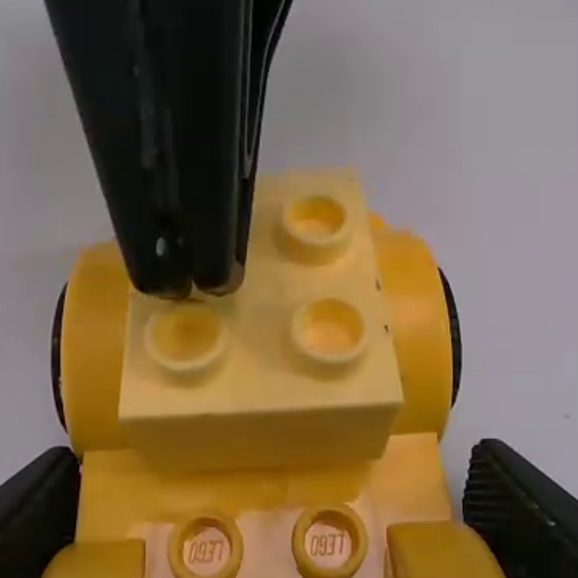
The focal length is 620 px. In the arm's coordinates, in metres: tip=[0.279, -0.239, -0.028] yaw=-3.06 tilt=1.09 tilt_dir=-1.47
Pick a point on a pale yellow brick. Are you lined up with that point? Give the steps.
Pale yellow brick: at (260, 398)
Spot straight below the gripper: (276, 478)
Gap right in the image ≈ 0.000 m
Gap up in the image ≈ -0.002 m
Image right, in the arm's axes = (cos(yaw), sin(yaw)) = (cos(-3.06), sin(-3.06)) = (-0.997, -0.082)
Image up, in the arm's axes = (-sin(yaw), cos(yaw)) = (0.082, -0.997)
Move = gap right × image right + gap up × image up = 0.000 × (-0.997, -0.082) + (-0.002) × (0.082, -0.997) = (0.000, 0.002) m
New position = tip + move = (0.279, -0.239) + (0.000, 0.002) = (0.279, -0.237) m
Distance to move = √(0.000² + 0.002²) = 0.002 m
Lined up (within 0.02 m)? 0.002 < 0.02, so yes
